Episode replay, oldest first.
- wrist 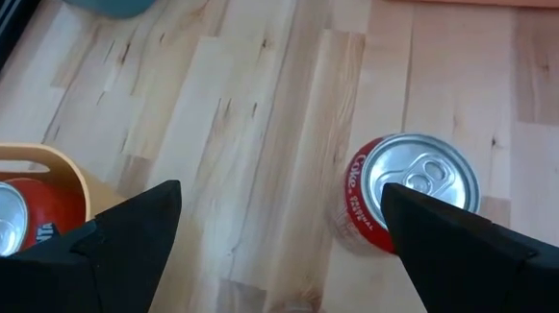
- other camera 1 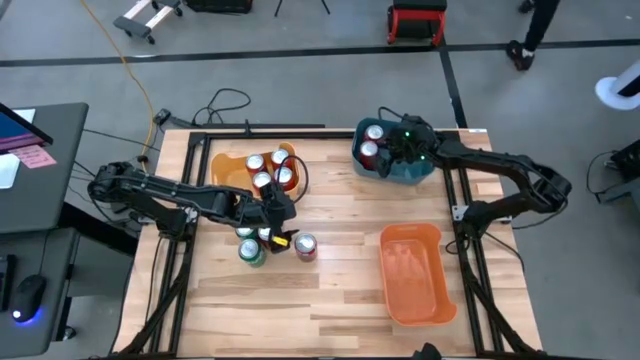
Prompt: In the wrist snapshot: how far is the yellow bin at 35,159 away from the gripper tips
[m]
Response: 0.180 meters

